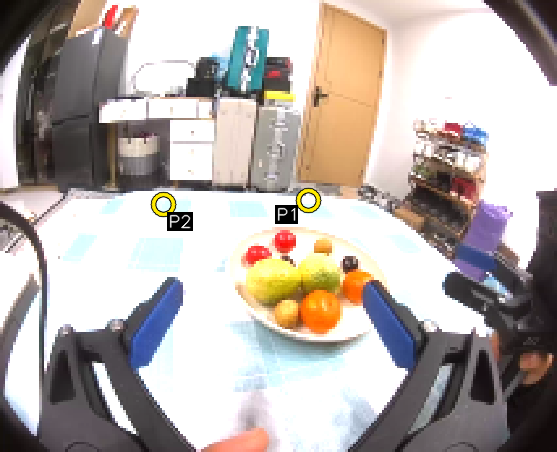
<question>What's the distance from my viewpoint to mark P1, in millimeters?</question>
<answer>585 millimetres</answer>
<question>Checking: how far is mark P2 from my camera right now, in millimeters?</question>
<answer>439 millimetres</answer>
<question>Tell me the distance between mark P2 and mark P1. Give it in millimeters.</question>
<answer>377 millimetres</answer>
